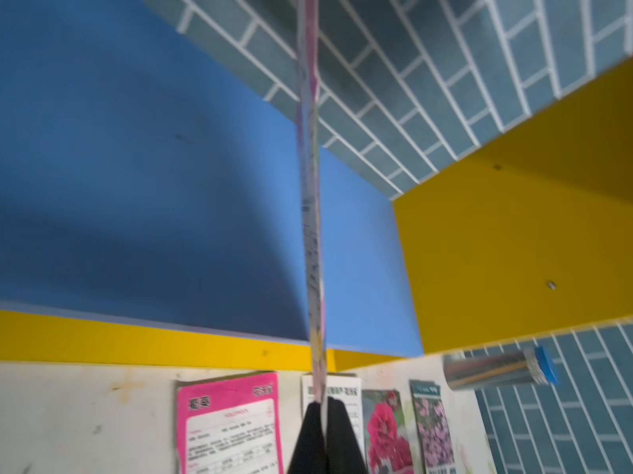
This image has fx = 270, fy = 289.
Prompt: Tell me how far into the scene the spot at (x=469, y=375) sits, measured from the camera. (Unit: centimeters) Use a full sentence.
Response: Measured from the camera, the spot at (x=469, y=375) is 56.8 centimeters away.

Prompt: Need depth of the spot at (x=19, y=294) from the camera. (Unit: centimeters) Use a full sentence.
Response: The spot at (x=19, y=294) appears at a camera distance of 9.6 centimeters.

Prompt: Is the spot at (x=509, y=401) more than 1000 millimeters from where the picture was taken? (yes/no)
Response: no

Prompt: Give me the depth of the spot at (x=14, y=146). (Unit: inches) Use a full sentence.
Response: The range from the camera to the spot at (x=14, y=146) is 4.5 inches.

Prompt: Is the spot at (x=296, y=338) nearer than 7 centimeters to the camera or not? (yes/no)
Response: no

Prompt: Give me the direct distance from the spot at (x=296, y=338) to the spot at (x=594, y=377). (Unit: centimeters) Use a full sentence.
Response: Taking depth into account, the spot at (x=296, y=338) and the spot at (x=594, y=377) are 80.8 centimeters apart.

